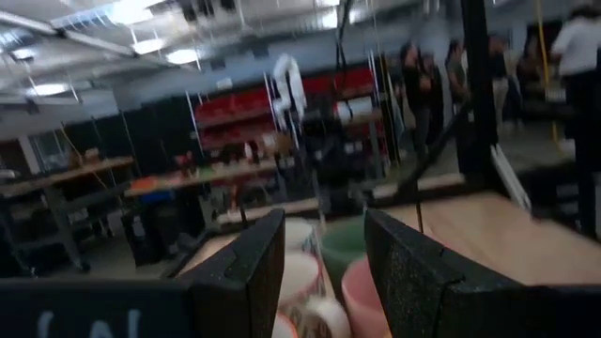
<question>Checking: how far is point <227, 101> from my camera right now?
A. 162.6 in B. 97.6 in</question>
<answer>A. 162.6 in</answer>
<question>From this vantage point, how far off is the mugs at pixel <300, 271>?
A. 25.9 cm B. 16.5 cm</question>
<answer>A. 25.9 cm</answer>
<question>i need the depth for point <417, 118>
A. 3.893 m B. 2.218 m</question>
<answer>A. 3.893 m</answer>
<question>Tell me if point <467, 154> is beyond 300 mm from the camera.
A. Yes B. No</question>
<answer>A. Yes</answer>
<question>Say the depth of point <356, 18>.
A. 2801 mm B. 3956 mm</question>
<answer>B. 3956 mm</answer>
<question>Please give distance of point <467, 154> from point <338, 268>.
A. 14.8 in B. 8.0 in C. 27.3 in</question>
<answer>C. 27.3 in</answer>
